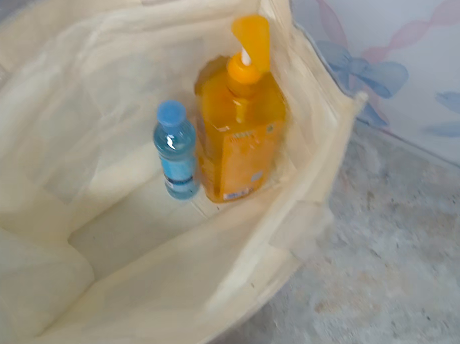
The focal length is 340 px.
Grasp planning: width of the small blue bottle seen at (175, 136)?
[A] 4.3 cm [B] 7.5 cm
[A] 4.3 cm
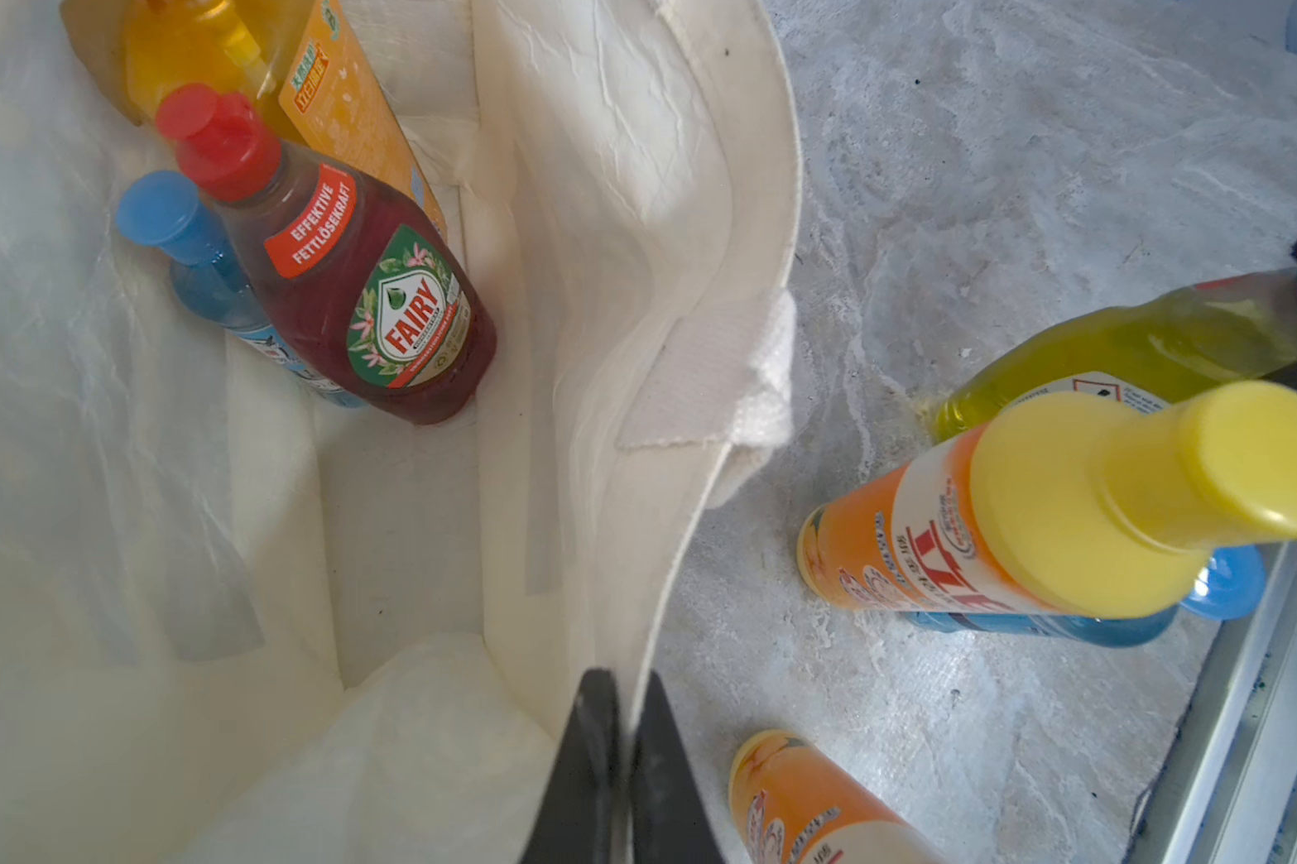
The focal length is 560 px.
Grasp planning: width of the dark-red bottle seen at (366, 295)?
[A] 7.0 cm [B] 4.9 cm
[A] 7.0 cm
